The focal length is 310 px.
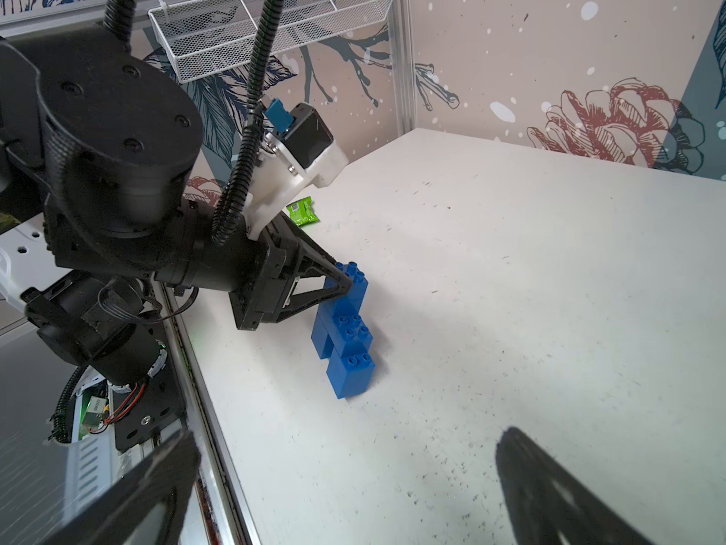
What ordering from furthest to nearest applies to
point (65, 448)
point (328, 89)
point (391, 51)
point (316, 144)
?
point (391, 51), point (328, 89), point (65, 448), point (316, 144)

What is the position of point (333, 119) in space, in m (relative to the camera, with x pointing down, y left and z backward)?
(-0.356, 0.074, -0.759)

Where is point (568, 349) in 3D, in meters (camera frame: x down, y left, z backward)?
(0.072, -0.205, -0.318)

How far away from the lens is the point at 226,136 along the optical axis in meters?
0.624

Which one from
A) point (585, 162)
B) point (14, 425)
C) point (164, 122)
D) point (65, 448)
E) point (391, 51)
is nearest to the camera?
point (164, 122)

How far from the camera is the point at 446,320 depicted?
0.368m

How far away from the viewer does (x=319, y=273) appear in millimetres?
253

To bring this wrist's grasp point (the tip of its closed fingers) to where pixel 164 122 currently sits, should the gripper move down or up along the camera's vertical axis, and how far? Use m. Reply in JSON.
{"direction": "up", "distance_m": 0.113}

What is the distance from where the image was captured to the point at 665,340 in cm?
30.8

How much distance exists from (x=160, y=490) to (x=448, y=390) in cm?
27.3

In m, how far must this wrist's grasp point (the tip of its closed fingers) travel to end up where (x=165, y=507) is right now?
0.052

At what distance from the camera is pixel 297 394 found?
331 mm

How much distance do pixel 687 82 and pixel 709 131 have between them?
2.92 inches

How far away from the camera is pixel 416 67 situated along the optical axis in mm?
797

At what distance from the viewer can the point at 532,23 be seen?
0.570 meters

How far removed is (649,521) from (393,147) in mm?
730

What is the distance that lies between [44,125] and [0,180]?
0.216 feet

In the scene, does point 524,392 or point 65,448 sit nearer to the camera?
point 524,392

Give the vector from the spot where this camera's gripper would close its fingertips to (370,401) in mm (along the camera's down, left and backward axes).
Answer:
(72, -12, -217)

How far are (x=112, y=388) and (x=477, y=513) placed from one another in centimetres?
41.3

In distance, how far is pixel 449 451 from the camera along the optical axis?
10.59 inches

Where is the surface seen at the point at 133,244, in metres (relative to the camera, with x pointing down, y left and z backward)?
(-0.016, 0.135, -0.173)

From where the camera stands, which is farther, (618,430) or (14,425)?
(14,425)

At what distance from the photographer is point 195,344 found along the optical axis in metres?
0.411

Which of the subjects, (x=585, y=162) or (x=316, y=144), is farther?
(x=585, y=162)

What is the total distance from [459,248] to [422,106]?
1.781 feet

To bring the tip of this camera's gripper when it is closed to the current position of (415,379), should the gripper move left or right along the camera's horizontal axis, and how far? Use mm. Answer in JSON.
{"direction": "right", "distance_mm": 59}
